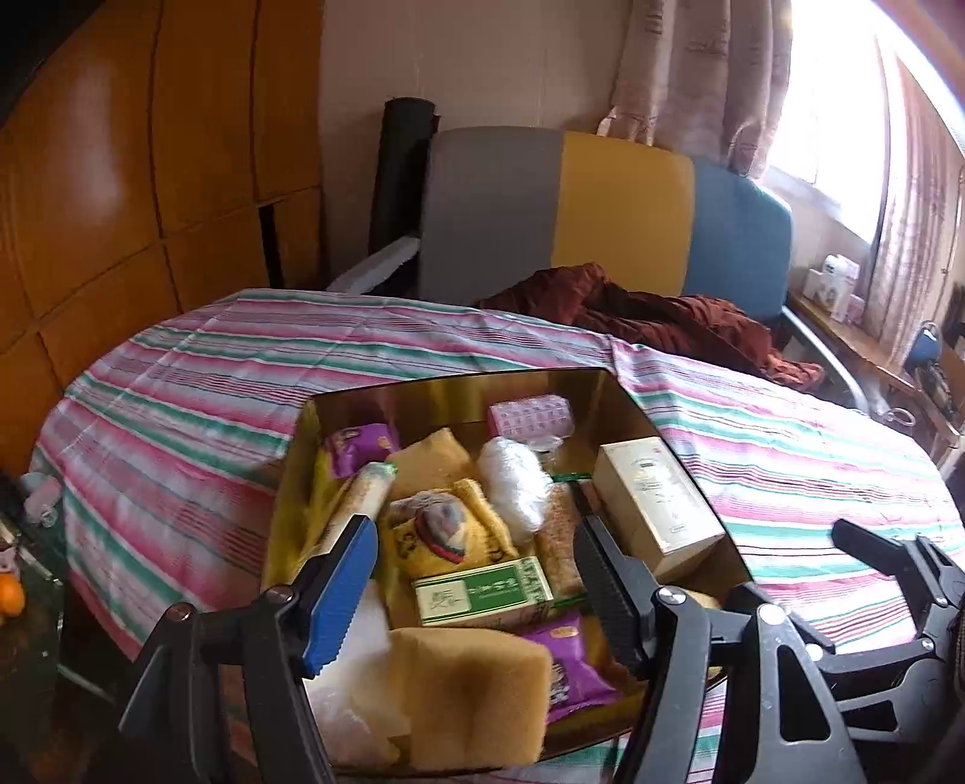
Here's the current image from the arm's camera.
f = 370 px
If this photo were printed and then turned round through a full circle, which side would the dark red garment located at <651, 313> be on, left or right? Right
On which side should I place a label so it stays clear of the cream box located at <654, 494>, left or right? Left
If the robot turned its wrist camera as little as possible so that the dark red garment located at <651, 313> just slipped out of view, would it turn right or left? Left
